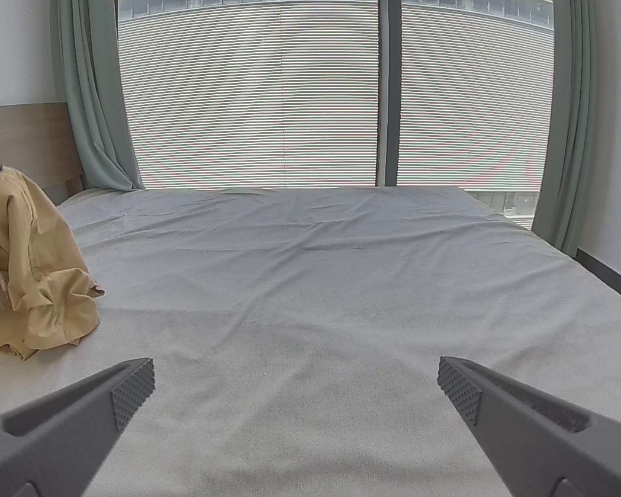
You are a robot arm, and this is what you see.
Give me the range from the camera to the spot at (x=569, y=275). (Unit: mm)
Around 659 millimetres

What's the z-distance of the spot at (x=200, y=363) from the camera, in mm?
Around 456 millimetres

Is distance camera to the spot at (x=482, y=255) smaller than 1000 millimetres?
Yes

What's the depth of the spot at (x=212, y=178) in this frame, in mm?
Around 1515 millimetres

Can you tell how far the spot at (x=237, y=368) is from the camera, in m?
Around 0.453 metres

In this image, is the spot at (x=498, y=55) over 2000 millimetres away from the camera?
No

